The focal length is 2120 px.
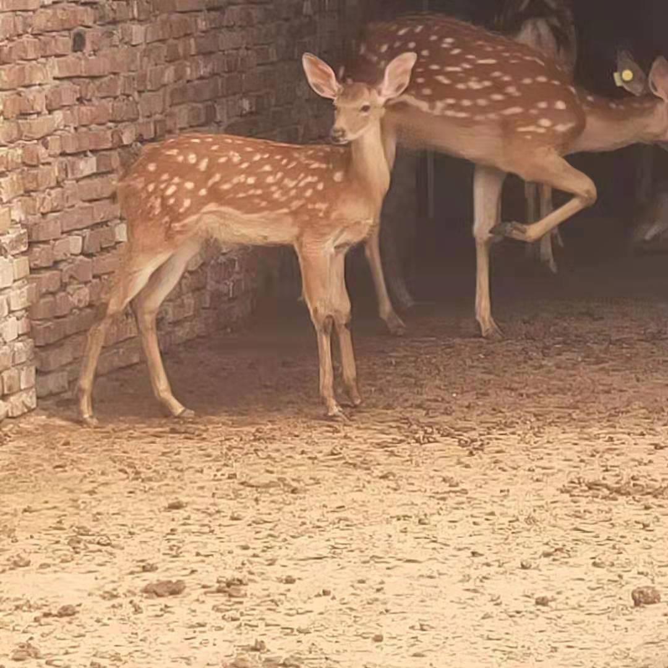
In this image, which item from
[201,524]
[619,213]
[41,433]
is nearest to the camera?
[201,524]

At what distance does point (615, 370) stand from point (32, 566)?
118 inches

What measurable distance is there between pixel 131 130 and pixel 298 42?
1.68 metres

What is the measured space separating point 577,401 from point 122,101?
192 cm

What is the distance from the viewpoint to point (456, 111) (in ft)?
26.0

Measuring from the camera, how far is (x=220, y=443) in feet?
21.7

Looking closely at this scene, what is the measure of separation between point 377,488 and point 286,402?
1265mm

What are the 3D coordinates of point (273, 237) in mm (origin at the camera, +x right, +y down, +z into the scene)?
(-201, -317, 6969)

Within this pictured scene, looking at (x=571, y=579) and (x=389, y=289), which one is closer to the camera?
(x=571, y=579)

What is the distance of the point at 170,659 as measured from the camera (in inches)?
180

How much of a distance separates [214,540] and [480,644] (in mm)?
1089

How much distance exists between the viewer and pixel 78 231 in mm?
7211

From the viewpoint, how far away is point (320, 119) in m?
9.30

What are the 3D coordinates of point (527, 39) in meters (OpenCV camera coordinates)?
(0.88, -1.34, 9.66)

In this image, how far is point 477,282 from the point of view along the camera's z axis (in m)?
8.34

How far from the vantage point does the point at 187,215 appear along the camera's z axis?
269 inches

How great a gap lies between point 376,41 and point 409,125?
40cm

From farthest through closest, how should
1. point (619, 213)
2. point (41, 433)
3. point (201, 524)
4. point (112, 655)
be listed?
point (619, 213) > point (41, 433) > point (201, 524) > point (112, 655)

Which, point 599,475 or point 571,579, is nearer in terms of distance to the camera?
point 571,579

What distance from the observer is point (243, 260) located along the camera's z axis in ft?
28.4

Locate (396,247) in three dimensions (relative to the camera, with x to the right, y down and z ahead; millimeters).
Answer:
(277, -384, 9344)

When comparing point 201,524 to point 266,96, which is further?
point 266,96

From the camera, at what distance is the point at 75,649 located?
4676mm
